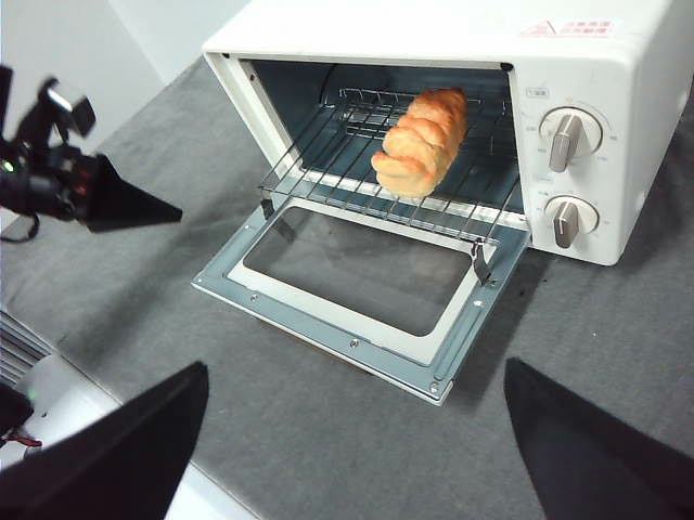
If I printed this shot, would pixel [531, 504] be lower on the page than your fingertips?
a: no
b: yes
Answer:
b: yes
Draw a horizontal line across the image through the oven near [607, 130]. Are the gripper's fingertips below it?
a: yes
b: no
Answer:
a: yes
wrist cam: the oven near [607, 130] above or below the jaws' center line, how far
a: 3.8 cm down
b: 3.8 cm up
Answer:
b: 3.8 cm up
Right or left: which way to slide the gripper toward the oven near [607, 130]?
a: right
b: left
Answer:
a: right
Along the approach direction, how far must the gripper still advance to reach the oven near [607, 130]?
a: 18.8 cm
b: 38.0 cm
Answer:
a: 18.8 cm
